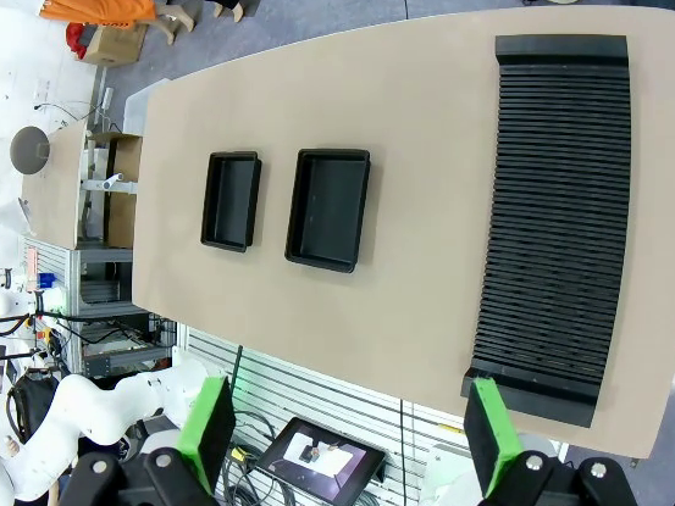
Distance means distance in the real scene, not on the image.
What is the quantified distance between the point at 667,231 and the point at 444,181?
12.37 inches

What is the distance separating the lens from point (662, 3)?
2.531 feet

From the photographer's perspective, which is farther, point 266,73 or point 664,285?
point 266,73

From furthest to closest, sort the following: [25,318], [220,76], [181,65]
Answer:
[181,65]
[25,318]
[220,76]

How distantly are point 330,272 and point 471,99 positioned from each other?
1.161 ft

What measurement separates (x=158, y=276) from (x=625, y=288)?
0.987 meters

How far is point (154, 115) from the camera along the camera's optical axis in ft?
3.467

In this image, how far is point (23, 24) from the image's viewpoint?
2482mm

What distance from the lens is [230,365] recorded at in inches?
42.34

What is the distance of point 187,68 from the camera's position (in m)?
2.425

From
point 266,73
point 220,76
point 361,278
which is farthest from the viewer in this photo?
point 220,76

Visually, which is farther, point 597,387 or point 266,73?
point 266,73

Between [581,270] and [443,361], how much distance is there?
237 millimetres

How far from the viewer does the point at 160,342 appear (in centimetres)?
233.1

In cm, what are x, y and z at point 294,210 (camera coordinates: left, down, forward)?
(7.2, -7.2, 72.9)

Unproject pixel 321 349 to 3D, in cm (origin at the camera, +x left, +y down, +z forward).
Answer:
(2.7, 16.4, 73.2)

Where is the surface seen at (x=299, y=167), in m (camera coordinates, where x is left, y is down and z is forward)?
(0.063, -0.143, 0.721)

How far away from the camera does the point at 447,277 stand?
60.2 centimetres

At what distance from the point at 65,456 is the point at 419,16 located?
1.853 meters

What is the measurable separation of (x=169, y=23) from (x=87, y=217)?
4.550 feet

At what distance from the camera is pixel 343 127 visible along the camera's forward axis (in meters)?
0.704

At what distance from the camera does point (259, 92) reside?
0.822 meters
